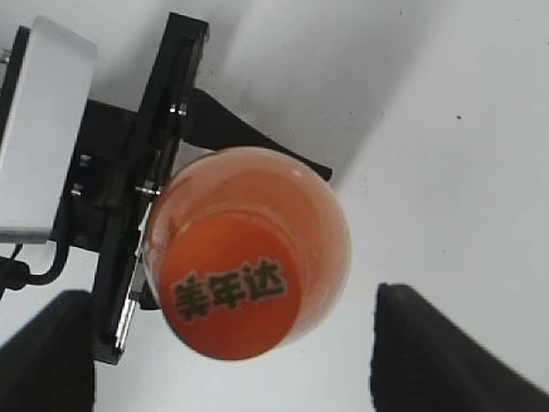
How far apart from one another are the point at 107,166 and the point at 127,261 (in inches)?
1.96

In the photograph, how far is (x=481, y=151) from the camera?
0.352m

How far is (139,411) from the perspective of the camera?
366 mm

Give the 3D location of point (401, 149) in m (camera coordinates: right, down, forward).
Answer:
(0.071, -0.032, 0.353)

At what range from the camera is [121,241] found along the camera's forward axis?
0.261 meters

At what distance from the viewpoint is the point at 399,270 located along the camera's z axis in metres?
0.357

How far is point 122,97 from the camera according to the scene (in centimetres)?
35.5

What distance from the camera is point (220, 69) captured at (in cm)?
35.2

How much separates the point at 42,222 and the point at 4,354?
0.109m

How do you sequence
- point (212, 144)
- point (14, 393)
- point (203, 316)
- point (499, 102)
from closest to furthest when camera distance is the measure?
point (14, 393), point (203, 316), point (212, 144), point (499, 102)

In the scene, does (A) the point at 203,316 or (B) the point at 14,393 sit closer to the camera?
(B) the point at 14,393

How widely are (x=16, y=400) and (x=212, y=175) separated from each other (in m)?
0.086

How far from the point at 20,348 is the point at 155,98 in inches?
7.27

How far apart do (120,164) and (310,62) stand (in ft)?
0.485

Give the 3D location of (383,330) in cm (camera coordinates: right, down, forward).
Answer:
(2.0, 2.3, 11.3)

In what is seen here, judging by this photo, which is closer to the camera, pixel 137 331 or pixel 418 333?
pixel 418 333

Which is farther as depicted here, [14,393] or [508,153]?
[508,153]

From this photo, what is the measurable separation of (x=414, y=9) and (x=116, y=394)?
0.280m

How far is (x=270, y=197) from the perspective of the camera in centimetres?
14.7

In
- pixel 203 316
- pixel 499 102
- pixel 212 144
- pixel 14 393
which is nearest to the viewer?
pixel 14 393

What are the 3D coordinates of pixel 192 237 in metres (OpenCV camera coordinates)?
(-0.016, 0.006, 0.116)

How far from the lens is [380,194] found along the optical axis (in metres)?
0.355

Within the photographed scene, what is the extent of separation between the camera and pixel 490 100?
0.349 metres
